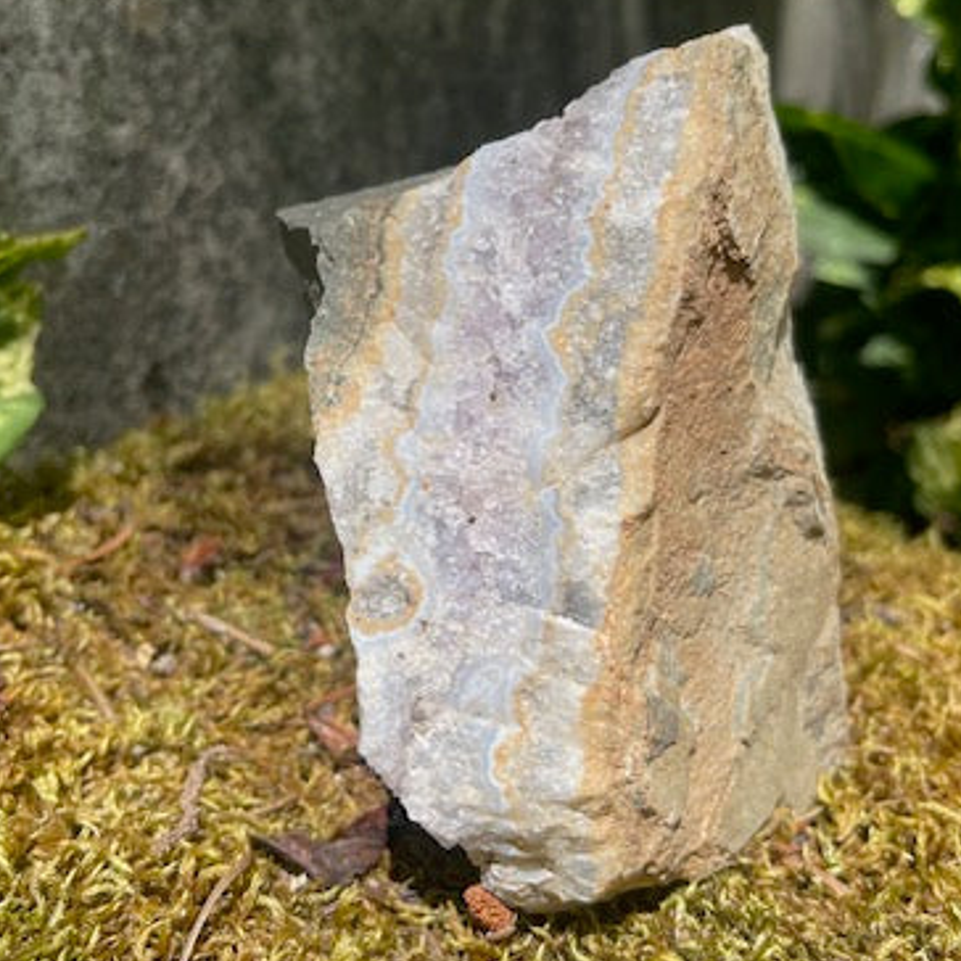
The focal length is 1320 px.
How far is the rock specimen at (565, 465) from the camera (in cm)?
15.8
